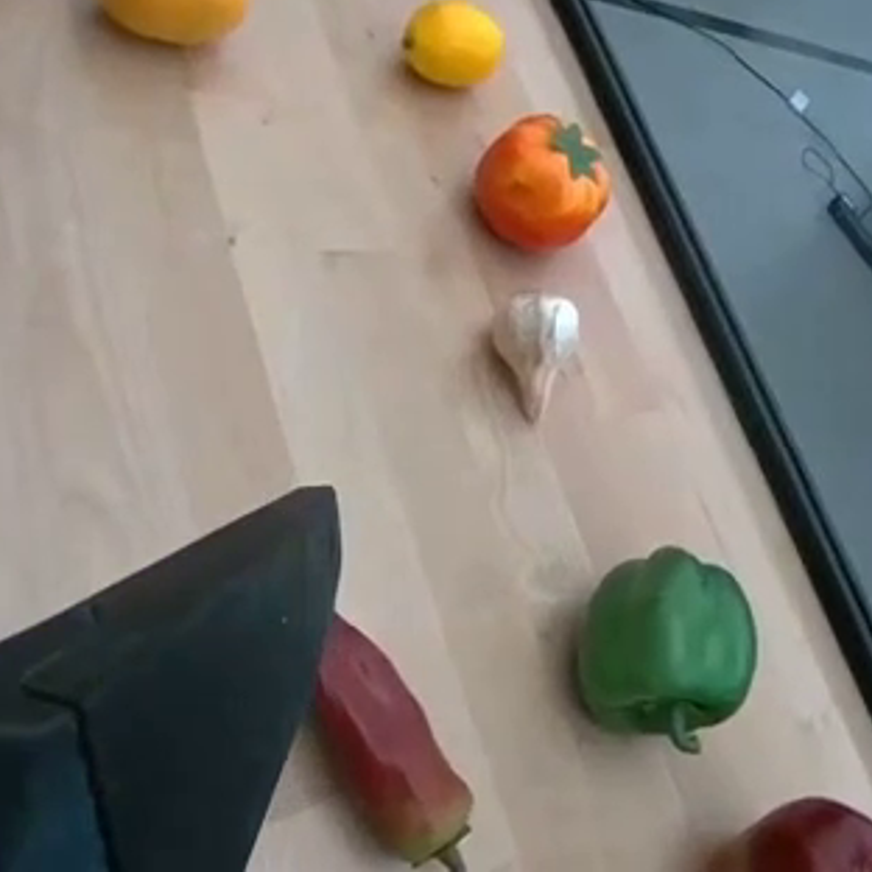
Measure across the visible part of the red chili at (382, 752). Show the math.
True size ~ 3.7 cm
Edge pixels: (340, 777), (429, 726)
Size in pixels = sqrt((429 - 340)**2 + (777 - 726)**2) = 103 px
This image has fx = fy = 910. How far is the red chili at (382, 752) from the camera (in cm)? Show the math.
Depth = focal length * true size / size in pixels = 910 * 3.7 / 103 = 32.7 cm
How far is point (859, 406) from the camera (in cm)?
223.4
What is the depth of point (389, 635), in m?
0.39
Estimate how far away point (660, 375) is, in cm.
57.3
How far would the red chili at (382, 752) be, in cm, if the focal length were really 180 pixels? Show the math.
Depth = focal length * true size / size in pixels = 180 * 3.7 / 103 = 6.5 cm
